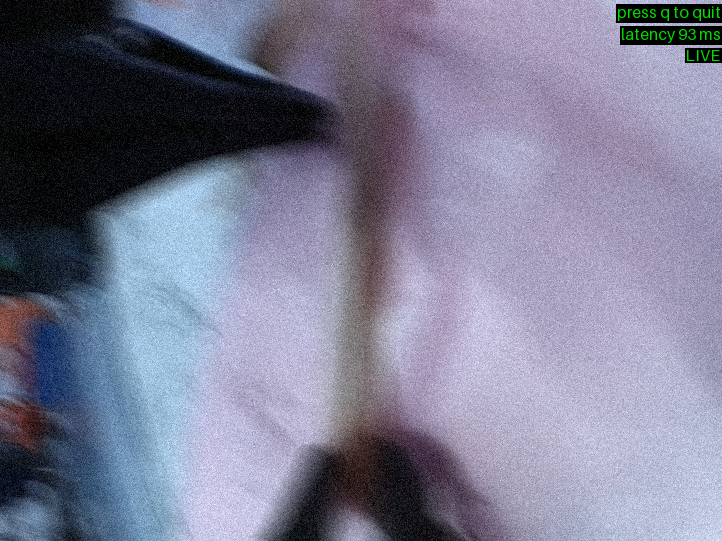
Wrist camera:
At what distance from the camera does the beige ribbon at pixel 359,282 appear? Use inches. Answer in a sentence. The beige ribbon at pixel 359,282 sits about 3.6 in away.
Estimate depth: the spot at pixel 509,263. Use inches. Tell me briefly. Around 2.9 in.
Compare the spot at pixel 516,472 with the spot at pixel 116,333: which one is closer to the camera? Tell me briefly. Going with the spot at pixel 516,472.
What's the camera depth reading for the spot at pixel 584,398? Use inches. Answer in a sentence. I'd estimate 2.4 in.
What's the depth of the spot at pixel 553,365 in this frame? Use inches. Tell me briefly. Maybe 2.6 in.
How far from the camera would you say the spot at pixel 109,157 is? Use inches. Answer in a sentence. It's about 2.9 in away.
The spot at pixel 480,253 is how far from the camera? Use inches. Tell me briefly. Depth: 3.1 in.
